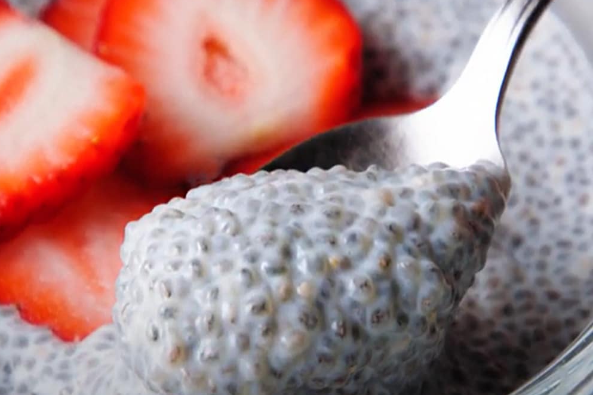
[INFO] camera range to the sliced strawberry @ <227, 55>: 18cm.
